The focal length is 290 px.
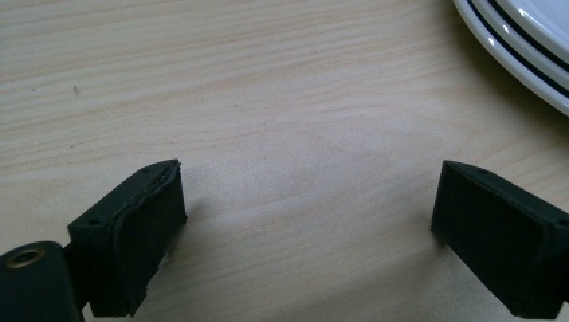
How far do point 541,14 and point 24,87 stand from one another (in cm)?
21.1

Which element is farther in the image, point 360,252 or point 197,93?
point 197,93

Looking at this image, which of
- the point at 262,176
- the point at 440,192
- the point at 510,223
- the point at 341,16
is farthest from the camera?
the point at 341,16

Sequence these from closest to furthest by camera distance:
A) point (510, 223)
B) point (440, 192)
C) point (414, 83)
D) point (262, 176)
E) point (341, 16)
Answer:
point (510, 223)
point (440, 192)
point (262, 176)
point (414, 83)
point (341, 16)

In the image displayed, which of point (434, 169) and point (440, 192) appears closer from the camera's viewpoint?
point (440, 192)

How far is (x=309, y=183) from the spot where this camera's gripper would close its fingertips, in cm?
0.6

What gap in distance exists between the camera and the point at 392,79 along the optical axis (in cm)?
13.0

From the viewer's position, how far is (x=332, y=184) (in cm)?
10.7

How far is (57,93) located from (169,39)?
55 mm

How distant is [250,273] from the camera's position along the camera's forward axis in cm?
9.3

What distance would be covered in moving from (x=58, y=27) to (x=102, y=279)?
148 mm

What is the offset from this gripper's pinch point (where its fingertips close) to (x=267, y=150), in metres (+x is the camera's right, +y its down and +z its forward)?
(-0.016, -0.011, 0.000)

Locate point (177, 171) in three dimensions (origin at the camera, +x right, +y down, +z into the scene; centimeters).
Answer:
(-3.1, 0.3, 8.4)

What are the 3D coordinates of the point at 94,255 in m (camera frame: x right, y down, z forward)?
(-0.038, 0.019, 0.058)

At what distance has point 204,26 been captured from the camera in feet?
0.48

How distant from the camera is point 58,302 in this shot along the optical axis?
0.160ft

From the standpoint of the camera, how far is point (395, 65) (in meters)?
0.13

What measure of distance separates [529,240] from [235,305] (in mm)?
78

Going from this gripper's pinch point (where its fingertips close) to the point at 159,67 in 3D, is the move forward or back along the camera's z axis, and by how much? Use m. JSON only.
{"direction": "forward", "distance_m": 0.020}

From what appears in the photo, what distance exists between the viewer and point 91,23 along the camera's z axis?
5.82 inches

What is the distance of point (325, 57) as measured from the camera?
0.448 feet

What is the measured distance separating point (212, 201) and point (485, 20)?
0.430 feet

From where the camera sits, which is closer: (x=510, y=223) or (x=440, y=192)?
(x=510, y=223)

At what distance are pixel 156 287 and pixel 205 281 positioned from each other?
0.02 meters

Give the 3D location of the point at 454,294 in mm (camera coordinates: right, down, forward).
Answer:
(53, 42, 90)

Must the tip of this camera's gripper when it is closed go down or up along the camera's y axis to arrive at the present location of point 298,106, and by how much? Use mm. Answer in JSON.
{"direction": "up", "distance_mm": 31}

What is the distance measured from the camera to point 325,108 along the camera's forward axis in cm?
12.3
